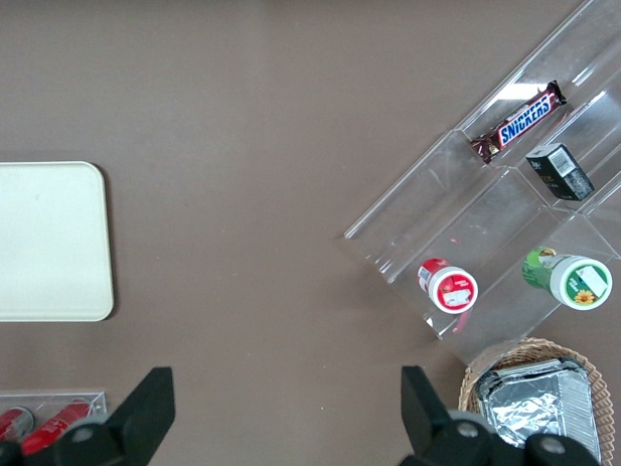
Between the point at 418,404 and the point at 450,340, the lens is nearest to the point at 418,404.
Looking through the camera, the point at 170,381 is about 134 millimeters away.
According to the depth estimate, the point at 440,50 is 574 millimeters from the camera.
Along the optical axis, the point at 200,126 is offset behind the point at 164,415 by 475 millimeters.
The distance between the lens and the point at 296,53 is 584 millimeters.
